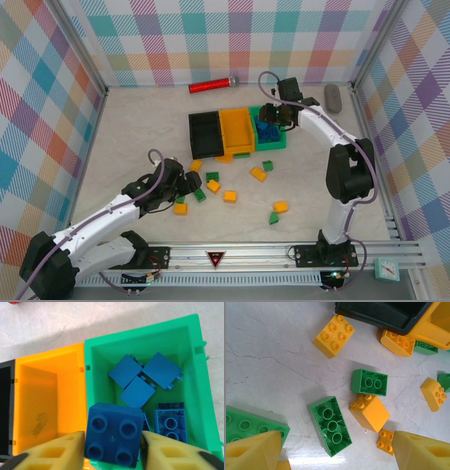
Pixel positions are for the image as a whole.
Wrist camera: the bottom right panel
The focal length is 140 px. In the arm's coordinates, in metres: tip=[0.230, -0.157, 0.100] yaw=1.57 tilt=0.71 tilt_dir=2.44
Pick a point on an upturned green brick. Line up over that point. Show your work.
Upturned green brick: at (331, 426)
Going straight down, the gripper lands at: (303, 419)
Gap right in the image ≈ 0.029 m
Gap up in the image ≈ -0.008 m
Image right, in the arm's axes = (cos(yaw), sin(yaw)) = (cos(1.57), sin(1.57)) = (0.001, 1.000)
Image up, in the arm's axes = (-sin(yaw), cos(yaw)) = (-1.000, 0.001)
Move = gap right × image right + gap up × image up = 0.029 × (0.001, 1.000) + (-0.008) × (-1.000, 0.001) = (0.008, 0.029) m
Goal = tip + move = (0.230, -0.157) + (0.008, 0.029) = (0.238, -0.128) m
Length of the move = √(0.008² + 0.029²) = 0.030 m
Lined up before moving (within 0.02 m)? 0.030 ≥ 0.02, so no
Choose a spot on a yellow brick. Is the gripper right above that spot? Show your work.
Yellow brick: at (369, 414)
Going straight down, the gripper lands at: (303, 419)
Gap right in the image ≈ 0.074 m
Gap up in the image ≈ 0.006 m
Image right, in the arm's axes = (cos(yaw), sin(yaw)) = (cos(1.57), sin(1.57)) = (0.001, 1.000)
Image up, in the arm's axes = (-sin(yaw), cos(yaw)) = (-1.000, 0.001)
Move = gap right × image right + gap up × image up = 0.074 × (0.001, 1.000) + 0.006 × (-1.000, 0.001) = (-0.006, 0.074) m
Goal = tip + move = (0.230, -0.157) + (-0.006, 0.074) = (0.224, -0.083) m
Length of the move = √((-0.006)² + 0.074²) = 0.074 m
Lined up (within 0.02 m)? 0.074 ≥ 0.02, so no
